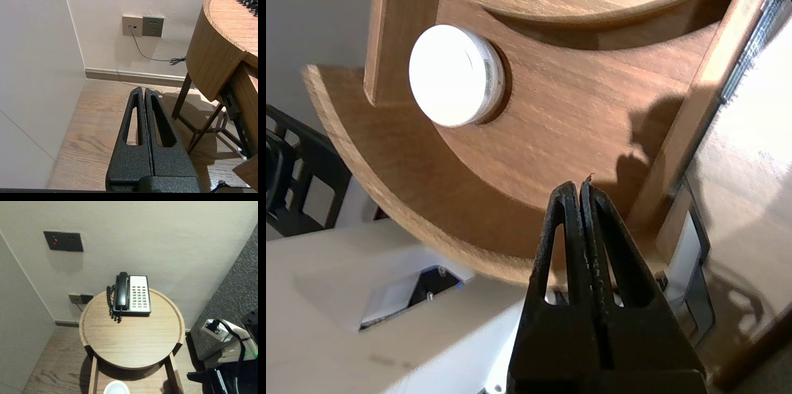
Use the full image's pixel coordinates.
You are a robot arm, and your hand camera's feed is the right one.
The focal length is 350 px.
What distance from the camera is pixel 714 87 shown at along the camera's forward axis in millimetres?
197

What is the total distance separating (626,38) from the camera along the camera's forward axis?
272mm

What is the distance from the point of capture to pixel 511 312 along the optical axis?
31.5cm

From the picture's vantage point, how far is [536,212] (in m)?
0.340

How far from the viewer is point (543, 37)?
11.96 inches

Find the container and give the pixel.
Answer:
(454, 74)

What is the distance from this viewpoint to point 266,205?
0.484 m

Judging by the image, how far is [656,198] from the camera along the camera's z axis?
228mm

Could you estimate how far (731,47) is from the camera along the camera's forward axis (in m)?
0.188
